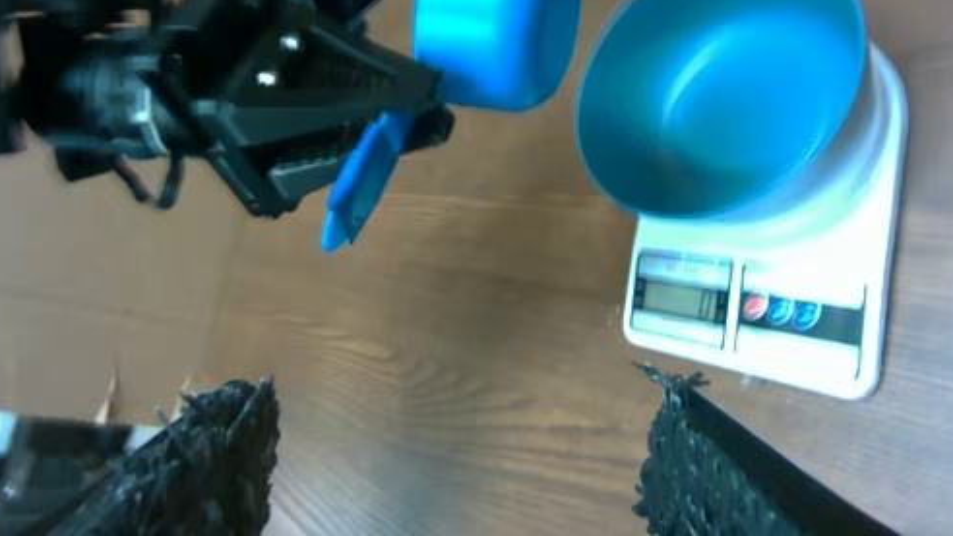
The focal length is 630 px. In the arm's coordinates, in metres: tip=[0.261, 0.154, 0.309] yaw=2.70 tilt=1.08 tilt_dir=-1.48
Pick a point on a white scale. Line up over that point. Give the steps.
White scale: pixel (758, 281)
Where the gripper would land: (927, 460)
Gap right in the image ~ -0.058 m
Gap up in the image ~ 0.097 m
Image right, in the arm's axes = (cos(yaw), sin(yaw)) = (cos(2.70), sin(2.70)) = (-0.904, 0.427)
Image up, in the arm's axes = (-sin(yaw), cos(yaw)) = (-0.427, -0.904)
Move = gap right * image right + gap up * image up = -0.058 * (-0.904, 0.427) + 0.097 * (-0.427, -0.904) = (0.011, -0.112) m
Goal = tip + move = (0.261, 0.154) + (0.011, -0.112) = (0.272, 0.042) m
Length of the move = sqrt(0.011**2 + (-0.112)**2) = 0.113 m
Already lined up (within 0.02 m)? 0.113 >= 0.02, so no
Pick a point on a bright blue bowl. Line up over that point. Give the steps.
Bright blue bowl: pixel (723, 74)
Where the gripper would land: (927, 460)
Gap right in the image ~ -0.049 m
Gap up in the image ~ 0.231 m
Image right, in the arm's axes = (cos(yaw), sin(yaw)) = (cos(2.70), sin(2.70)) = (-0.904, 0.427)
Image up, in the arm's axes = (-sin(yaw), cos(yaw)) = (-0.427, -0.904)
Move = gap right * image right + gap up * image up = -0.049 * (-0.904, 0.427) + 0.231 * (-0.427, -0.904) = (-0.054, -0.230) m
Goal = tip + move = (0.261, 0.154) + (-0.054, -0.230) = (0.207, -0.076) m
Length of the move = sqrt((-0.054)**2 + (-0.230)**2) = 0.236 m
Already lined up (within 0.02 m)? 0.236 >= 0.02, so no
